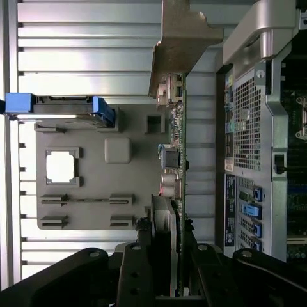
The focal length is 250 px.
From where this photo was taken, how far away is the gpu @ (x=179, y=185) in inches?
5.6 inches
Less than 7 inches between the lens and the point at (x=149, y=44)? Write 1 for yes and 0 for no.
0
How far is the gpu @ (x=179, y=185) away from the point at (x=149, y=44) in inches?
13.3 inches
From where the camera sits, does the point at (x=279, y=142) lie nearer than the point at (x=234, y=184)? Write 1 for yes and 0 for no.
1
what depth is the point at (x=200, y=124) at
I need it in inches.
16.5 inches
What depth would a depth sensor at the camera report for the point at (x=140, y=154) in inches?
16.3 inches
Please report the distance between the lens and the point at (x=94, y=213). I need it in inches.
16.2 inches
